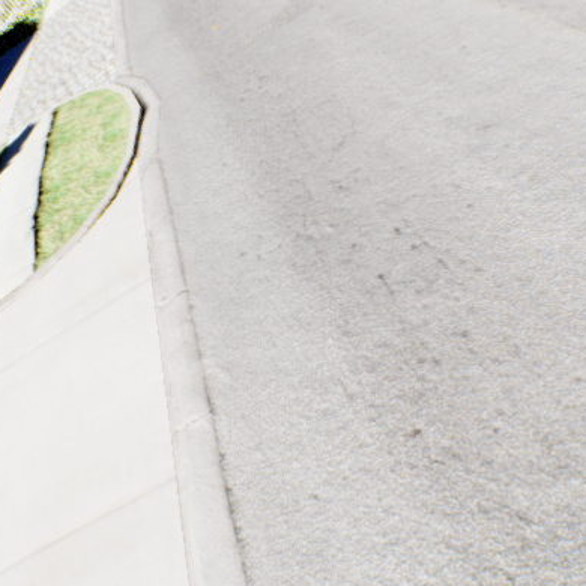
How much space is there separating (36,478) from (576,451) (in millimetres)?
3935

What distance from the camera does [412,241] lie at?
3831mm

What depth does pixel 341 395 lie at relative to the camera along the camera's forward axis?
341 centimetres

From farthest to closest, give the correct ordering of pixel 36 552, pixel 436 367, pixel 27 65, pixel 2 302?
pixel 27 65
pixel 2 302
pixel 36 552
pixel 436 367

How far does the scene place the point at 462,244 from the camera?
3.63 meters

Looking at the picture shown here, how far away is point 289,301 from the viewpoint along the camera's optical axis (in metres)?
4.03

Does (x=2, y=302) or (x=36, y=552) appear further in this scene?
(x=2, y=302)

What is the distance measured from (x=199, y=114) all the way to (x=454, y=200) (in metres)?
4.25

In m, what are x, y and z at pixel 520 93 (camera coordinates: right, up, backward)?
(1.98, 1.76, -4.18)

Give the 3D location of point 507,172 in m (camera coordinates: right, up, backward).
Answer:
(1.66, 0.97, -3.80)

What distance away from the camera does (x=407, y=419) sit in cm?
315

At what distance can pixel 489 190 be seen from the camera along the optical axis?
3782 millimetres

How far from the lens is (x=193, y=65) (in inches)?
309

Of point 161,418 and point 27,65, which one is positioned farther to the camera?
point 27,65

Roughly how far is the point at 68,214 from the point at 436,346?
5434mm

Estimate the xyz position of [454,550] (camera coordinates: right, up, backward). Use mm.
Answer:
(803, -1276, -2718)

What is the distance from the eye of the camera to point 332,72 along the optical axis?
5693 millimetres

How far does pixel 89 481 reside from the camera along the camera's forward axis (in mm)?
3900

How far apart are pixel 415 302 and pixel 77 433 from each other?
3.05 meters

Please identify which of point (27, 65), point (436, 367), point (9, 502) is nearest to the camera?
point (436, 367)

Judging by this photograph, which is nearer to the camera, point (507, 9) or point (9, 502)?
point (9, 502)

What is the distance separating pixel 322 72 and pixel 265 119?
940 millimetres

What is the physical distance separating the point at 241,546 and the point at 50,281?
4.13 metres
